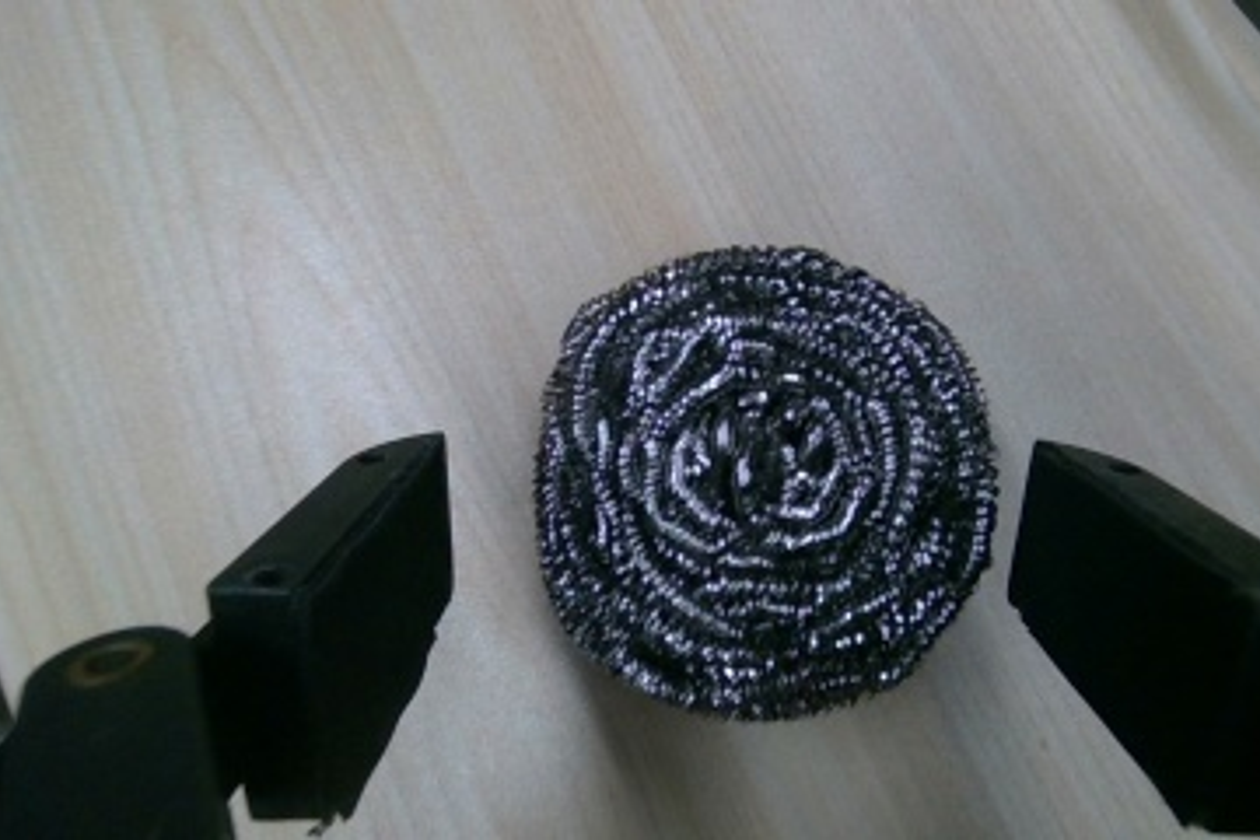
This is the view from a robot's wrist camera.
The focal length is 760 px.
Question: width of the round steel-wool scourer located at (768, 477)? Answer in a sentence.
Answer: The estimated width of the round steel-wool scourer located at (768, 477) is 0.053 meters.

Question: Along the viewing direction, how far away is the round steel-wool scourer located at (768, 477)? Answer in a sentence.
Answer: The distance between the camera and the round steel-wool scourer located at (768, 477) comes out to 0.084 meters.

